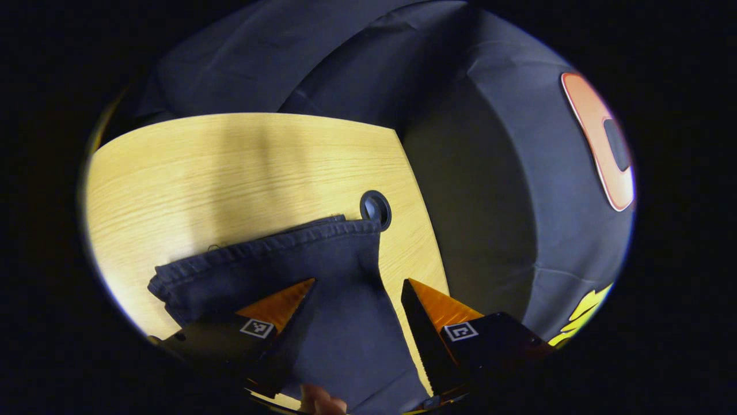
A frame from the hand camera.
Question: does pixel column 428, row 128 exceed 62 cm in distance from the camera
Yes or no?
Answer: no

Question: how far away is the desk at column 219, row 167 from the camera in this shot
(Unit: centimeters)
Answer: about 11.0 cm

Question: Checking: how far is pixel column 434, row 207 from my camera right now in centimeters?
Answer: about 31.0 cm

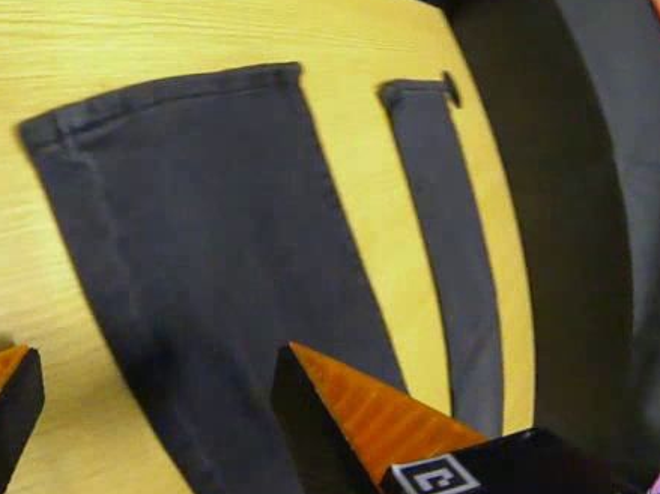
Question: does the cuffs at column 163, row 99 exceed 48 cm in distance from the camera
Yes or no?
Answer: no

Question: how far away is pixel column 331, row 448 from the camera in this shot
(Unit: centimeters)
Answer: about 10.6 cm

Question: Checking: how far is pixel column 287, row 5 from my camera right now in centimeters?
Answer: about 31.1 cm

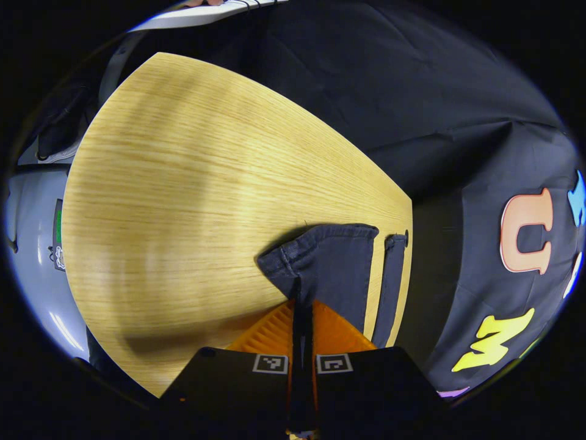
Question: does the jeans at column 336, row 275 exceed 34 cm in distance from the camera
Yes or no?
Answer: no

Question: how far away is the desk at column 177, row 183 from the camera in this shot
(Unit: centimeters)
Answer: about 8.7 cm

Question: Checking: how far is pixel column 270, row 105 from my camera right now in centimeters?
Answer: about 13.3 cm

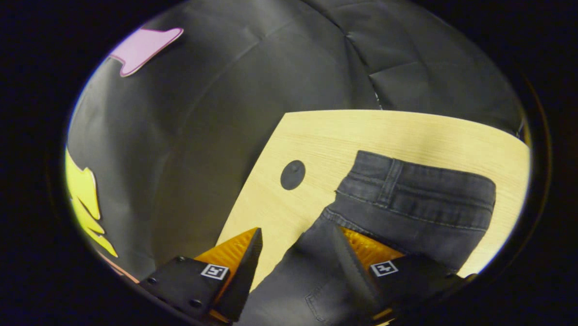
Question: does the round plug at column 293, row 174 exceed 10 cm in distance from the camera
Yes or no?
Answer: yes

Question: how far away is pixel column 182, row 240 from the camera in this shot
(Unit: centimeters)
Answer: about 28.3 cm

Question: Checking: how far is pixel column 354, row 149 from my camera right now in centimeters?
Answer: about 20.0 cm

